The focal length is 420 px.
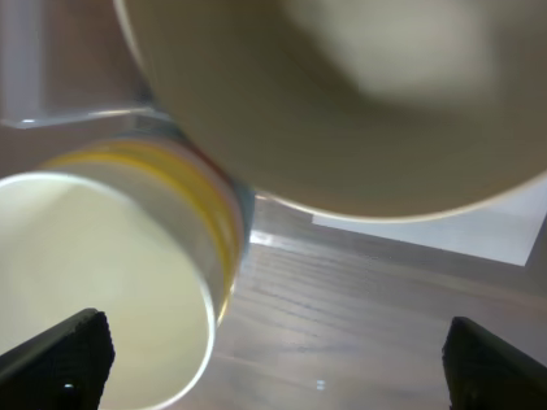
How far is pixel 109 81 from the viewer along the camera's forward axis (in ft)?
0.810

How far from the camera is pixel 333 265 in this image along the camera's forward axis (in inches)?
10.53

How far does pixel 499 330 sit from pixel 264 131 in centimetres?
20.4

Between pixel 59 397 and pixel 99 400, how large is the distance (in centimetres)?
1.4

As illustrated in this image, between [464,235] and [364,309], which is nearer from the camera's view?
[464,235]

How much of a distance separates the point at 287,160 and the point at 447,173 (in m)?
0.059

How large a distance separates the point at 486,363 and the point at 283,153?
109mm

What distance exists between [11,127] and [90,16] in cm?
9.4

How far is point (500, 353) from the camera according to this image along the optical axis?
0.244 feet

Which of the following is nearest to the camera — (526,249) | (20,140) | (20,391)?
(20,391)

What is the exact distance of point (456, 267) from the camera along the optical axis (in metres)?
0.255

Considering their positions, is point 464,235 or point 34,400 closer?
point 34,400

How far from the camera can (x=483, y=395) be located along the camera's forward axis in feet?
0.259

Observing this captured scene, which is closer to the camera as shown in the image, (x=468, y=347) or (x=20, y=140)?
(x=468, y=347)

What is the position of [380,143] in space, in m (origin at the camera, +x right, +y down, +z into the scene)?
(0.046, -0.026, 0.180)

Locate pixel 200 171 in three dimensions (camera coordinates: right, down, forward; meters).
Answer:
(-0.026, -0.012, 0.151)

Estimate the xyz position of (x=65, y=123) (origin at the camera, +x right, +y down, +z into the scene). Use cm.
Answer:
(-13.1, -5.1, 26.2)

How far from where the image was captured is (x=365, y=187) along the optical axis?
0.158m

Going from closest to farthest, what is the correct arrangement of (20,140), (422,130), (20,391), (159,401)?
1. (20,391)
2. (159,401)
3. (422,130)
4. (20,140)

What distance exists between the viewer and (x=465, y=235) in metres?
0.244

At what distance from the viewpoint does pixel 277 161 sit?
164 millimetres

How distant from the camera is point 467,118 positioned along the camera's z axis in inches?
6.63

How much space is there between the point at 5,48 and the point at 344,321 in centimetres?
27.3
